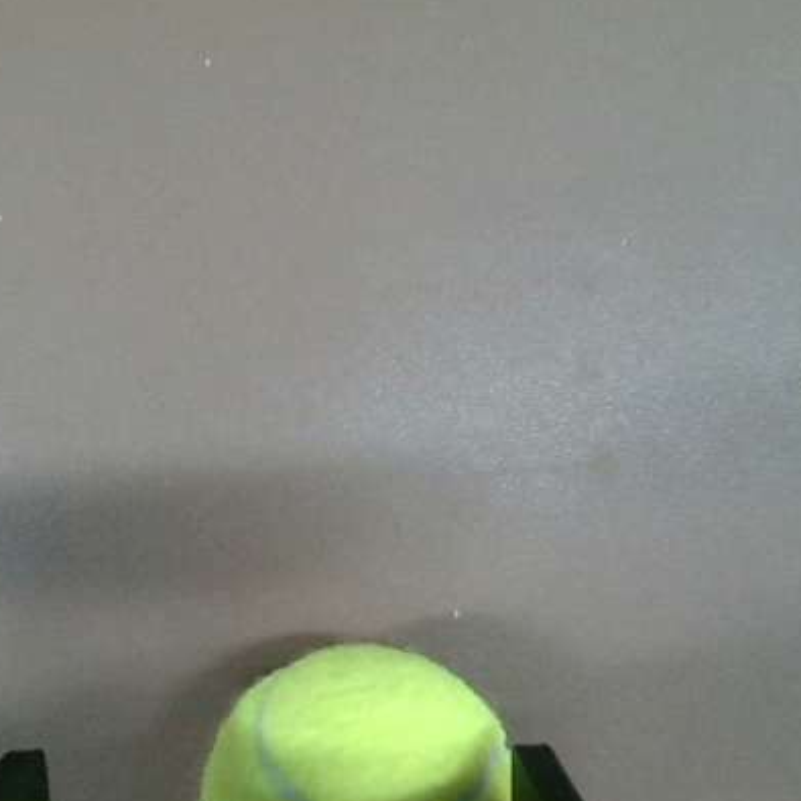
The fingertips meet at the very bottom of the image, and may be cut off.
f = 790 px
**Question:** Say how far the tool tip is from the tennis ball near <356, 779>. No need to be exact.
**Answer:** About 1 in

